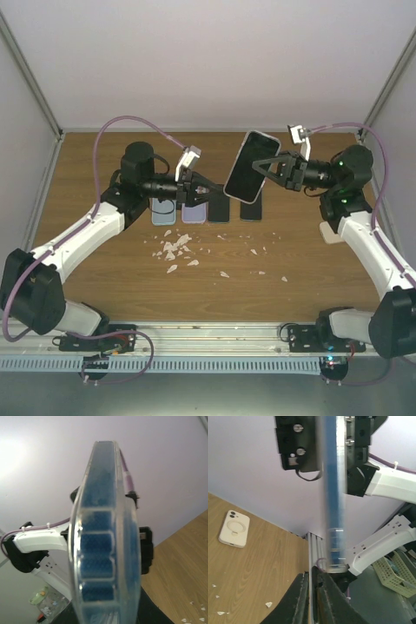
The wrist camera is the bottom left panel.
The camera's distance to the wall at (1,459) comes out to 72.4 cm.
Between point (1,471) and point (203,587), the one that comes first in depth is point (203,587).
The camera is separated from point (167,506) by 79.3 cm.
